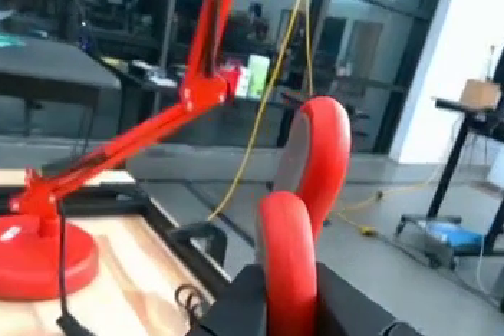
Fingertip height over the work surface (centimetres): 24.7
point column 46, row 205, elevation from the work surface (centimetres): 6.2
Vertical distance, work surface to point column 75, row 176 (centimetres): 9.8
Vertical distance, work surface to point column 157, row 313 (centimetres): 0.0
